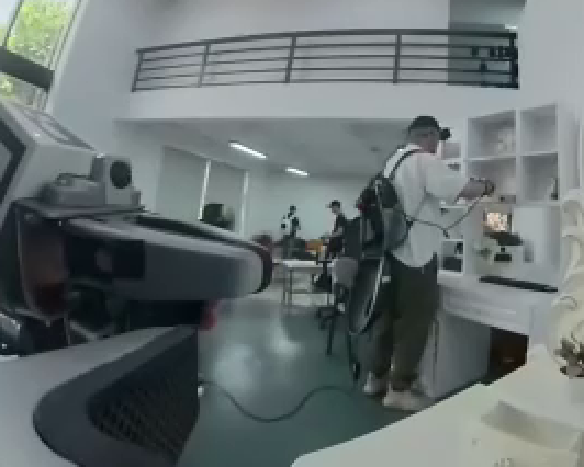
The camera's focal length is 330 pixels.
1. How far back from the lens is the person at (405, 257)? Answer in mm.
approx. 1743 millimetres
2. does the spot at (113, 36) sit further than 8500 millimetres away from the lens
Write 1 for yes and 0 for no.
0
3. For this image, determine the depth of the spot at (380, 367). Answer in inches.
approx. 76.8 inches
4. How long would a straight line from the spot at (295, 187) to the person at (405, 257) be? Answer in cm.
approx. 421.1 centimetres
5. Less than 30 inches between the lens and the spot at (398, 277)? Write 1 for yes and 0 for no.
0
